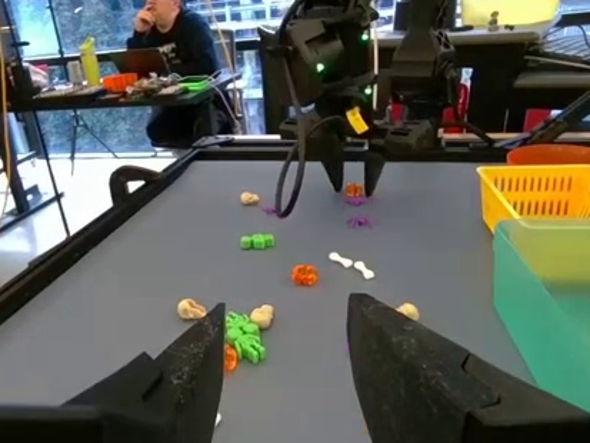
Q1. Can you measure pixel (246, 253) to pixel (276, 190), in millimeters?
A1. 179 mm

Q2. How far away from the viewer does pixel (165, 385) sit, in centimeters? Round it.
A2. 6 cm

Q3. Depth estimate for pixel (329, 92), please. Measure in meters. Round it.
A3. 0.50 m

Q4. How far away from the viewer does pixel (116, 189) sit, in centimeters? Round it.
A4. 66 cm

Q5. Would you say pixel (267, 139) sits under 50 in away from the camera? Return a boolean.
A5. true

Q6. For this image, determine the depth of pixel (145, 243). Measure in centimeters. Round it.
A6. 51 cm

